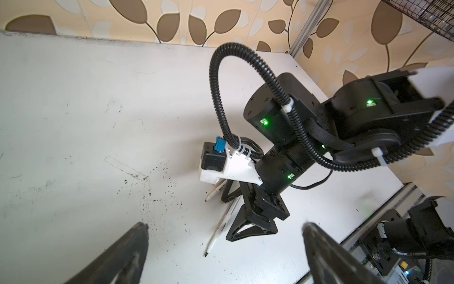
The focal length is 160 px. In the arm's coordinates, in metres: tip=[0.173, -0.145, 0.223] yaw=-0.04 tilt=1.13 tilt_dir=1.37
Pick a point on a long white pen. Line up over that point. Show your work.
Long white pen: pixel (226, 218)
Spot straight below the gripper: (183, 255)
Gap right in the image ≈ 0.073 m
Gap up in the image ≈ 0.057 m
Image right, in the arm's axes = (cos(yaw), sin(yaw)) = (cos(-0.04), sin(-0.04)) = (0.999, -0.040)
Image up, in the arm's axes = (-sin(yaw), cos(yaw)) = (0.040, 0.999)
Move = gap right × image right + gap up × image up = 0.073 × (0.999, -0.040) + 0.057 × (0.040, 0.999) = (0.075, 0.054) m
Target = tip + move = (0.173, -0.145) + (0.075, 0.054) = (0.248, -0.091) m
Length of the move = √(0.075² + 0.054²) = 0.092 m
Lined up before the move (within 0.02 m)? 0.092 ≥ 0.02, so no
